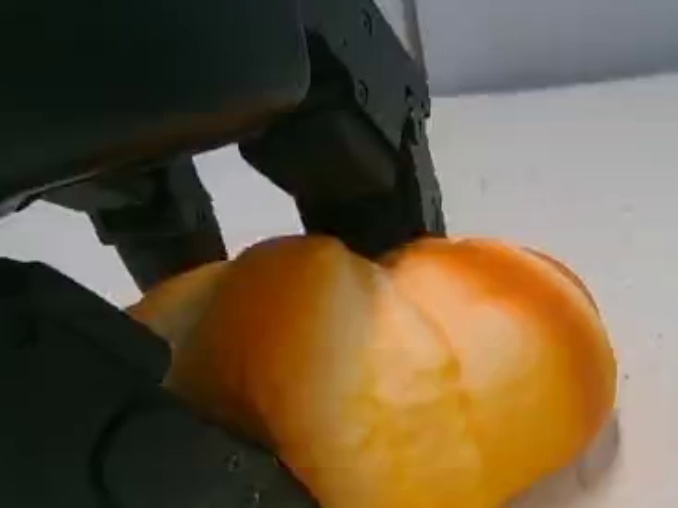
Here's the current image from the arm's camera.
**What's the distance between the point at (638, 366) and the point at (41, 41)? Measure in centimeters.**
Approximately 17.0 centimeters.

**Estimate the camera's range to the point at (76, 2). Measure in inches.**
It's 2.5 inches away.

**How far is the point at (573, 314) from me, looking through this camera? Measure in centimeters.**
Around 13.8 centimeters.

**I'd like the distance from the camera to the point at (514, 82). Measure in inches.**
17.8 inches.

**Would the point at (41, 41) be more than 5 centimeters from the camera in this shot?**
yes

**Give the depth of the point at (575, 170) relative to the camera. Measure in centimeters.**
32.6 centimeters.

